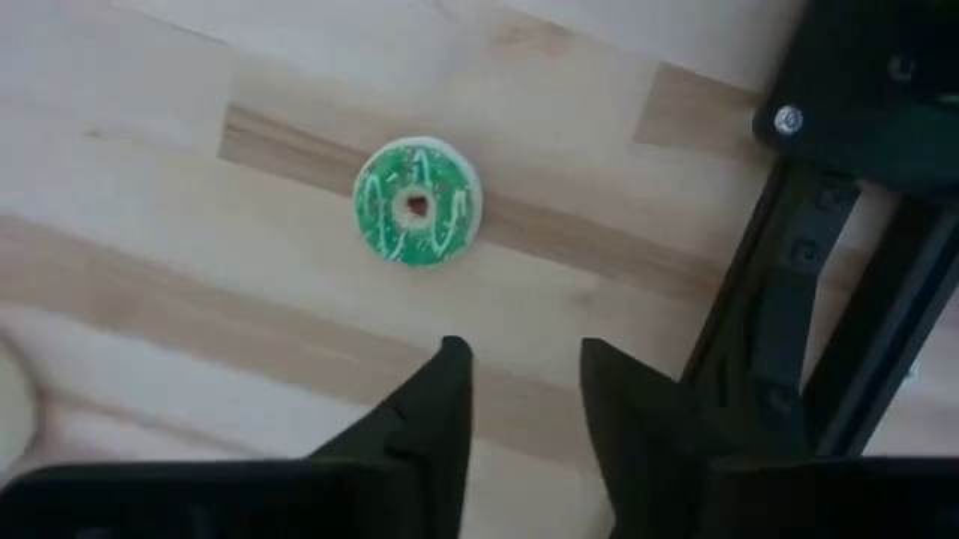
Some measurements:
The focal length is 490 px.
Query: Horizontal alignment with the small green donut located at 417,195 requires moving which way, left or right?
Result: I'd say left.
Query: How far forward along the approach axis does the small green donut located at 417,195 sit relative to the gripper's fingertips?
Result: Around 8.5 cm to go.
